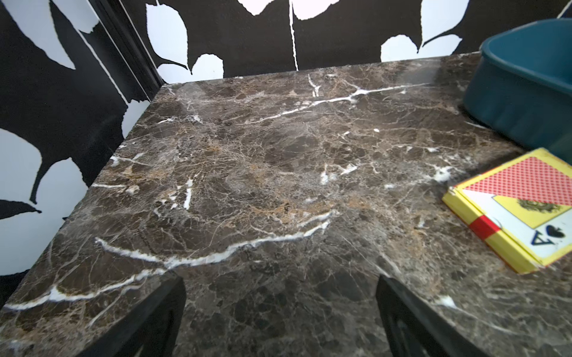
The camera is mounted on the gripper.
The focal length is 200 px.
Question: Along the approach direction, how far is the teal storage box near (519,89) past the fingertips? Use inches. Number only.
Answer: 5.3

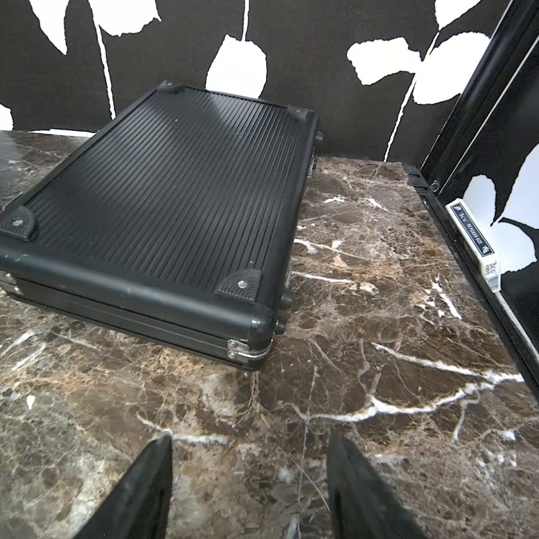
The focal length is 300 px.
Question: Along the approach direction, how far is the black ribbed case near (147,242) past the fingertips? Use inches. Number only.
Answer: 5.2

